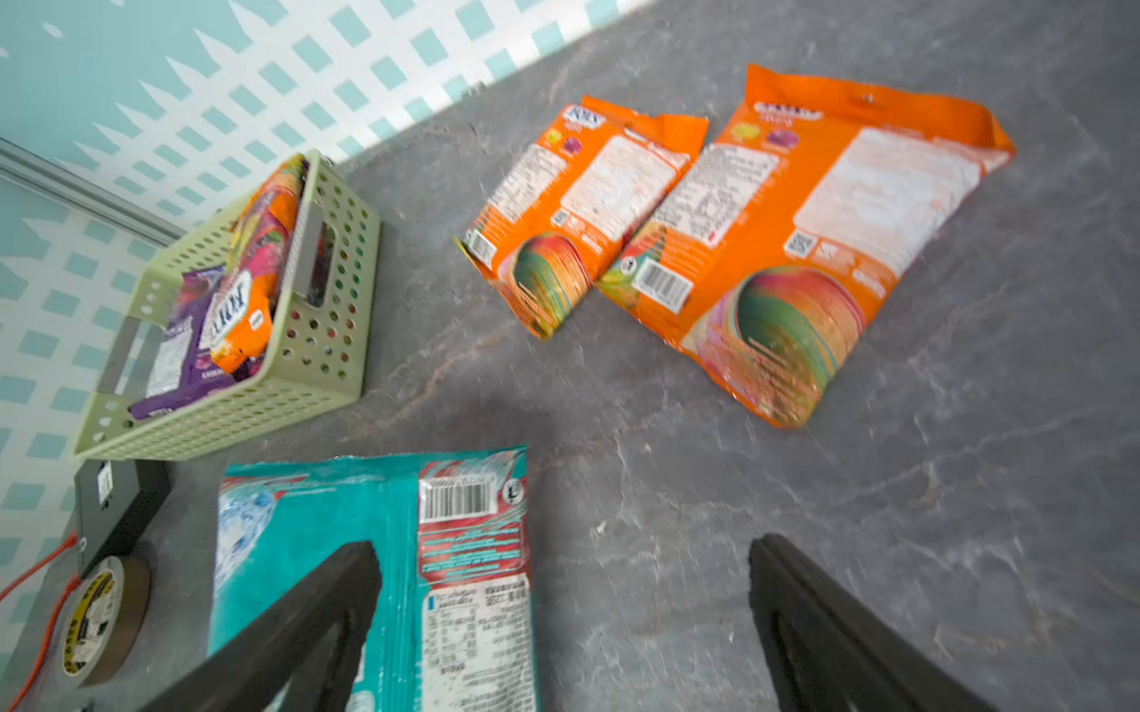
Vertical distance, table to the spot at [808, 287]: 2.2 centimeters.
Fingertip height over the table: 13.0 centimeters.
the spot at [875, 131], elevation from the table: 2.2 centimeters.
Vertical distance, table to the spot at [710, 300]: 2.1 centimeters.
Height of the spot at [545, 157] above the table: 2.0 centimeters.
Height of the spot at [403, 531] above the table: 8.8 centimeters.
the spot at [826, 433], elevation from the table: 0.0 centimeters.
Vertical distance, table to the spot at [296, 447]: 0.0 centimeters.
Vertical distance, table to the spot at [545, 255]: 2.1 centimeters.
